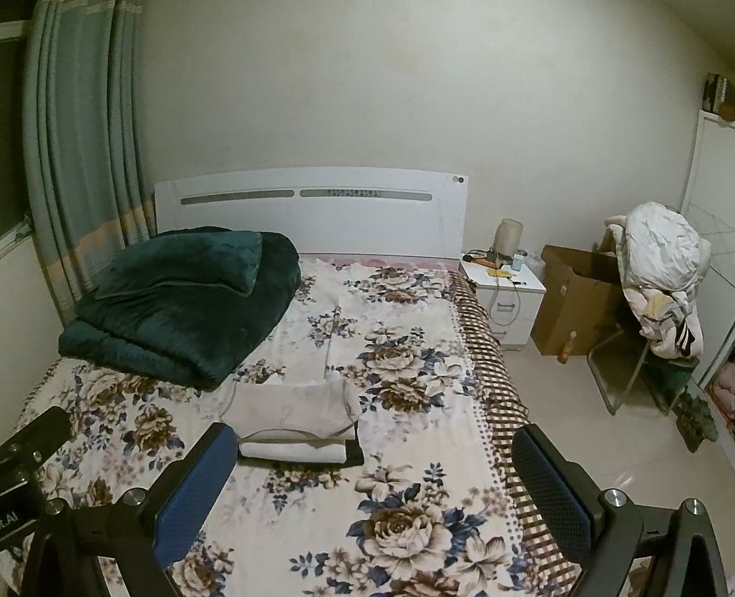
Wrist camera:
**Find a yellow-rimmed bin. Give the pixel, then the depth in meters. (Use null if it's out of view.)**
null

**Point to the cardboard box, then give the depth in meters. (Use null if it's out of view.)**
(569, 303), 1.57 m

